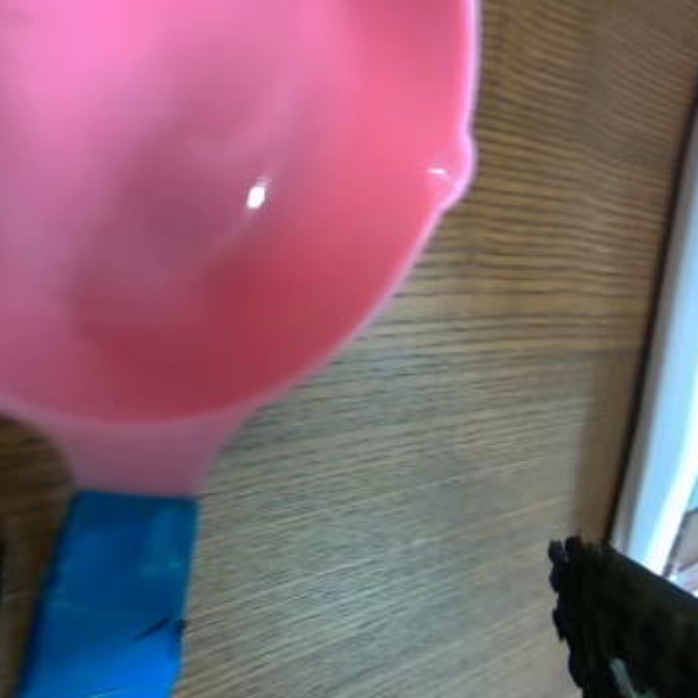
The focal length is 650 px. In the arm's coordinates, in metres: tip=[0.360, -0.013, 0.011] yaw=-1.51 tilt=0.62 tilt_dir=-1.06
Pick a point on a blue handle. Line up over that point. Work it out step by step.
Blue handle: at (114, 591)
Going straight down, the gripper lands at: (201, 498)
Offset right in the image ≈ -0.025 m
Offset up in the image ≈ 0.004 m
Image right, in the arm's axes = (cos(yaw), sin(yaw)) = (cos(-1.51), sin(-1.51)) = (0.061, -0.998)
Image up, in the arm's axes = (-sin(yaw), cos(yaw)) = (0.998, 0.061)
Move = offset right × image right + offset up × image up = -0.025 × (0.061, -0.998) + 0.004 × (0.998, 0.061) = (0.002, 0.025) m
New position = tip + move = (0.360, -0.013) + (0.002, 0.025) = (0.362, 0.012) m
Distance to move = √(0.002² + 0.025²) = 0.025 m
Lined up already (within 0.02 m)? 0.025 ≥ 0.02, so no
